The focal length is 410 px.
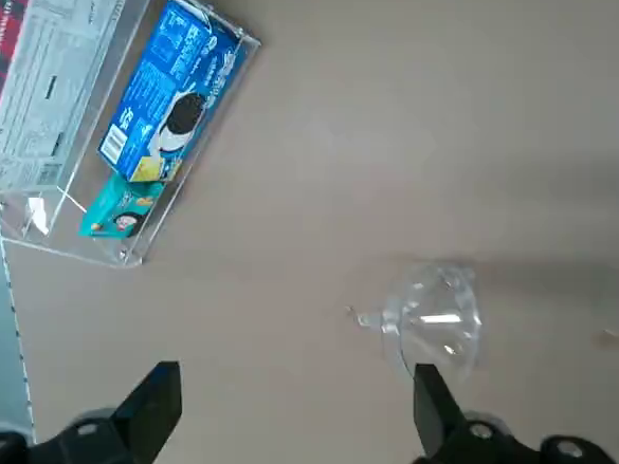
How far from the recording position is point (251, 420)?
20.25 inches

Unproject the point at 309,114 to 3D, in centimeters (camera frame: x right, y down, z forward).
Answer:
(0.0, -11.9, 41.9)

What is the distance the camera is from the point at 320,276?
44.6 centimetres

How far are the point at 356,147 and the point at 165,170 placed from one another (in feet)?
0.70

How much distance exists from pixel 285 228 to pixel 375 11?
0.23 meters

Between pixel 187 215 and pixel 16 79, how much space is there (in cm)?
20.8

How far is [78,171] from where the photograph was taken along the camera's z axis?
470mm

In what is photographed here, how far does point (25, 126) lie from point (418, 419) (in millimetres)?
411

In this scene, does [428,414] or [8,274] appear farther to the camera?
[8,274]

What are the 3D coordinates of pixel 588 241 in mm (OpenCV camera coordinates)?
(244, 8, 348)

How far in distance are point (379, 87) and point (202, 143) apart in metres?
0.20

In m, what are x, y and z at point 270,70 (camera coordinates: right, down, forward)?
(-0.040, -0.167, 0.425)

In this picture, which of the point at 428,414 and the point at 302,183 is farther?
the point at 302,183

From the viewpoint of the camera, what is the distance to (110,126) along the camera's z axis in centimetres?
42.4

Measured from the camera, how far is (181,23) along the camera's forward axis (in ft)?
1.25

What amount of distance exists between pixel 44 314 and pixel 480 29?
26.55 inches

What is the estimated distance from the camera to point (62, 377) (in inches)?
24.75

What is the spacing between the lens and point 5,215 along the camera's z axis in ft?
1.97

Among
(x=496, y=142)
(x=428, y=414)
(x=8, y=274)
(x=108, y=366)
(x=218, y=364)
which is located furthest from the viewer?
(x=8, y=274)

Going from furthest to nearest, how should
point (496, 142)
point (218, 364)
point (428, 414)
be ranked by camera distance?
point (218, 364)
point (496, 142)
point (428, 414)

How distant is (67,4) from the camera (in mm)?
338

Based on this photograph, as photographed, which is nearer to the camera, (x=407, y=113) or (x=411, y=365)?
(x=407, y=113)

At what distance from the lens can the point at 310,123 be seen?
0.42m
